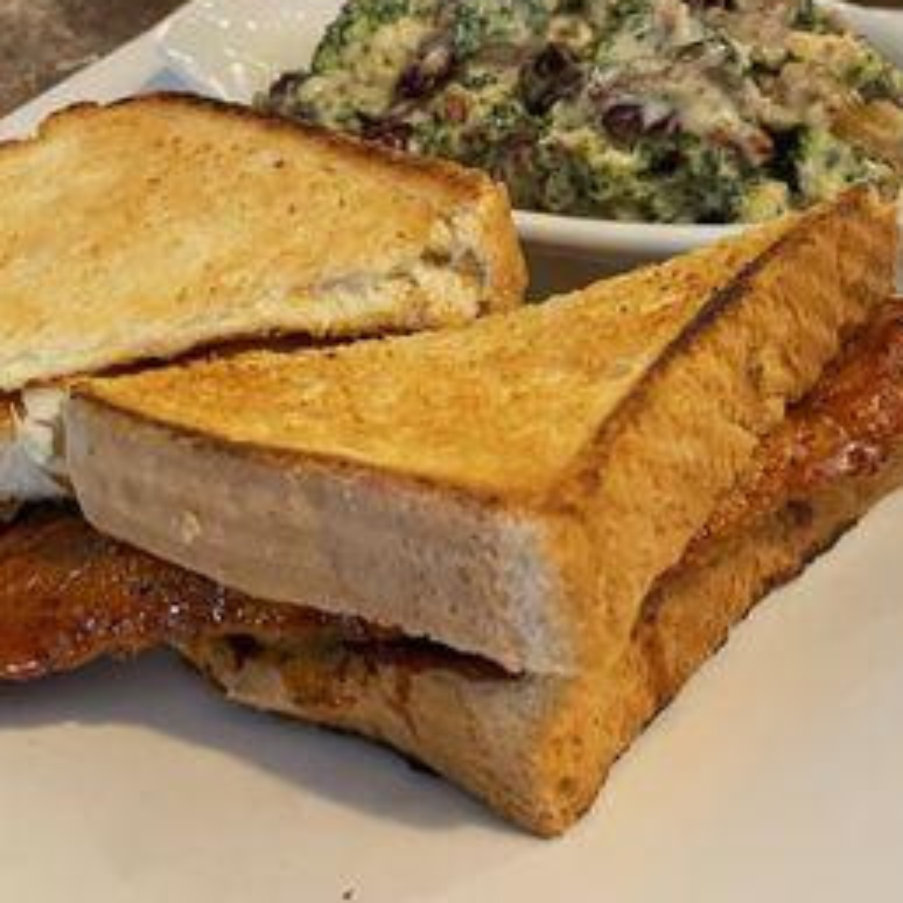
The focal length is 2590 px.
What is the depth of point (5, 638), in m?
0.37
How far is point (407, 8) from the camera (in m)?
0.49
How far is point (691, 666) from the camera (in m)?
0.37
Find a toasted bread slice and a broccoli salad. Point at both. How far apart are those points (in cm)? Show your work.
Toasted bread slice: at (484, 442), depth ≈ 36.7 cm
Broccoli salad: at (607, 64), depth ≈ 45.6 cm
Offset in the image plane ≈ 6.0 cm
Depth offset = 45.6 - 36.7 = 8.9 cm
Straight-line distance = sqrt(offset in the image plane^2 + depth offset^2) = sqrt(6.0^2 + 8.9^2) = 10.7 cm
